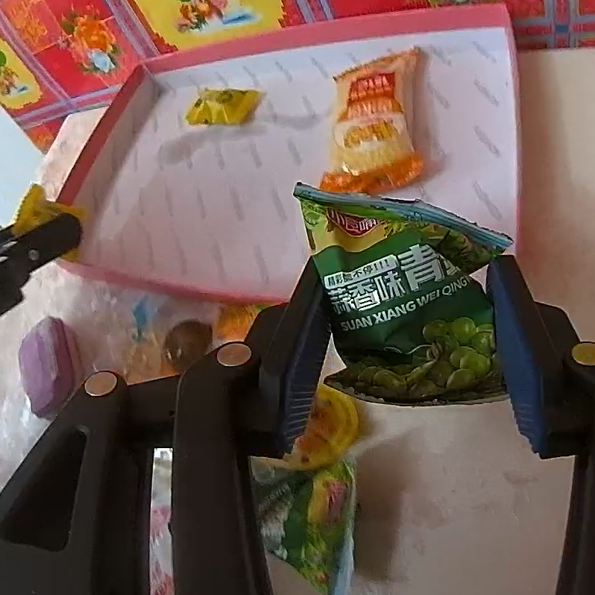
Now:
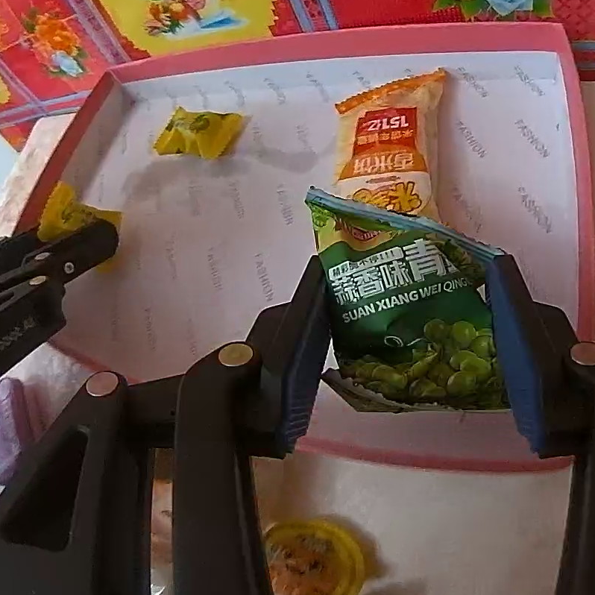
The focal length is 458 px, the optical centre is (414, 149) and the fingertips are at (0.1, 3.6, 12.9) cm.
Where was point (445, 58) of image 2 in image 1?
[417, 38]
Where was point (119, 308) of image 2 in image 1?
[155, 247]
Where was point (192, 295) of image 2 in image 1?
[220, 229]
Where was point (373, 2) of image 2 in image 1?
out of view
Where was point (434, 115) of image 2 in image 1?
[409, 78]
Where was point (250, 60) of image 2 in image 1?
[263, 48]
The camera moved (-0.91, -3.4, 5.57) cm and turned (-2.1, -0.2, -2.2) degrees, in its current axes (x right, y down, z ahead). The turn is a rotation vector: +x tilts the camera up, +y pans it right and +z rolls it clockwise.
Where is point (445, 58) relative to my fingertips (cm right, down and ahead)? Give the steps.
In image 1: (417, 38)
Lens distortion: small
With the camera's turn undone = (417, 38) rotated by (2.1, 0.2, 2.2) degrees = (423, 20)
Shift in y = 20 - 58 = -38 px
Pixels from centre = 20 - 149 = -129 px
Depth = (focal length · move down - pixels from centre · move ahead) / shift = (458 · (-3.4) - (-129) · 5.57) / (-38) = (-1557.2 - (-718.53)) / (-38) = -838.67 / (-38) = 22.1 cm
Right of the camera = (x - centre x) · depth / focal length = (445 - 414) · 22.1 / 458 = 1.5 cm
Down from the camera = (y - centre y) · depth / focal length = (58 - 149) · 22.1 / 458 = -4.4 cm
From the fingertips = (right, down, depth) - fingertips = (1.5, -4.4, 22.1) - (0.1, 3.6, 12.9) = (1.4, -8.0, 9.2) cm
Between the fingers? no
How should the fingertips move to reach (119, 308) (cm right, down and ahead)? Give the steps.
In image 1: (155, 247)
Lens distortion: too large to triangulate
Depth by eye ≈ 17.6 cm
Right of the camera ≈ -14.1 cm
Down from the camera ≈ 7.6 cm
From the fingertips = (right, down, depth) - fingertips = (-14.1, 7.6, 17.6) - (0.1, 3.6, 12.9) = (-14.2, 4.0, 4.7) cm
Between the fingers? no
